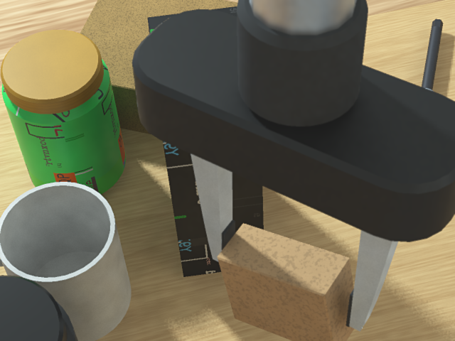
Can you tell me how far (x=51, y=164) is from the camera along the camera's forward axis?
0.71m

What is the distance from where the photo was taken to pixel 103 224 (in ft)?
2.20

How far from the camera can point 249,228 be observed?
51.3 centimetres

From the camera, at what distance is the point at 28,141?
2.281 ft

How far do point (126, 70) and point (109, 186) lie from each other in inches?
3.65

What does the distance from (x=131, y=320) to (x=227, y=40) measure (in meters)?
0.32

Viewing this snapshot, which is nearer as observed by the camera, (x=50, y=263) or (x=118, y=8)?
(x=50, y=263)

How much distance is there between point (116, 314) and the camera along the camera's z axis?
0.67 m

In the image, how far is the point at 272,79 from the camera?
0.37 m

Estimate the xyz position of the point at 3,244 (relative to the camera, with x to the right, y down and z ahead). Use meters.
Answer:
(-0.148, 0.049, 0.637)

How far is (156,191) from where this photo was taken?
0.75 m

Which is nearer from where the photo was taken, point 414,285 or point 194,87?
point 194,87

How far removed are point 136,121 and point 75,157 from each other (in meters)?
0.09

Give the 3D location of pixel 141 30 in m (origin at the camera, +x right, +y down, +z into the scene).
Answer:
(-0.070, -0.114, 0.787)

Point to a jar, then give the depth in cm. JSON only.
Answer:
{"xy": [63, 110], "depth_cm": 66.5}

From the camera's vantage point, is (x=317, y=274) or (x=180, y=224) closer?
(x=317, y=274)

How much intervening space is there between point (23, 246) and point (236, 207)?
0.508 feet

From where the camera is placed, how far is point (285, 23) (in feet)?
1.16
